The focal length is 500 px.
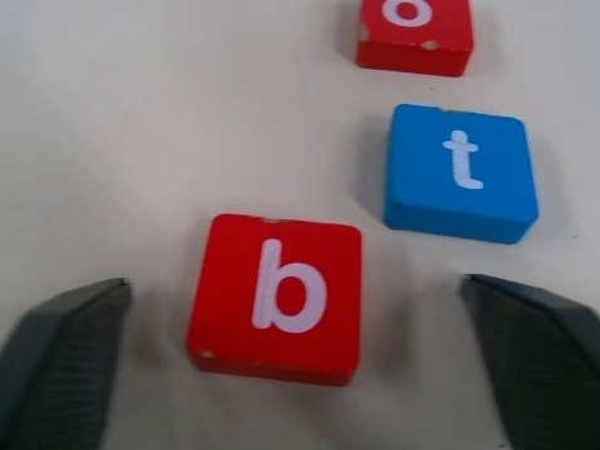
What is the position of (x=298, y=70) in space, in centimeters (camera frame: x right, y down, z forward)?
(-0.1, -4.3, 14.4)

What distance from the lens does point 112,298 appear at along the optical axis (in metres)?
0.09

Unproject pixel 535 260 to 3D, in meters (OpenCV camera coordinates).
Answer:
(0.052, 0.008, 0.113)

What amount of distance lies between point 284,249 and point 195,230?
25mm

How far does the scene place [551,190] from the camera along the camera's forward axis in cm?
12.4

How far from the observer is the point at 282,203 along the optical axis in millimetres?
119

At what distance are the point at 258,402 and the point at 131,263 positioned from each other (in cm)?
4.2

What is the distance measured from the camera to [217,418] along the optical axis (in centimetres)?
9.2

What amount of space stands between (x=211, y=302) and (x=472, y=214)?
0.06 m

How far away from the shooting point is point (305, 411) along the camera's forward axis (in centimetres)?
9.3

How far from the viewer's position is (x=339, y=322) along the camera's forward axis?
9.2cm

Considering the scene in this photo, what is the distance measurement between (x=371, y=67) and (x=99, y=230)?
0.09m

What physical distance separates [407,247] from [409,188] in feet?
0.04

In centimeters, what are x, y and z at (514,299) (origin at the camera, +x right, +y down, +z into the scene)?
(3.5, 1.2, 8.4)

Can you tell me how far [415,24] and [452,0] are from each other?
16 mm

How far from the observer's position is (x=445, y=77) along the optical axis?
0.474 ft

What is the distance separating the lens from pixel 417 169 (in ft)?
0.37

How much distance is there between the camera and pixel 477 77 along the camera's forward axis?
14.5cm
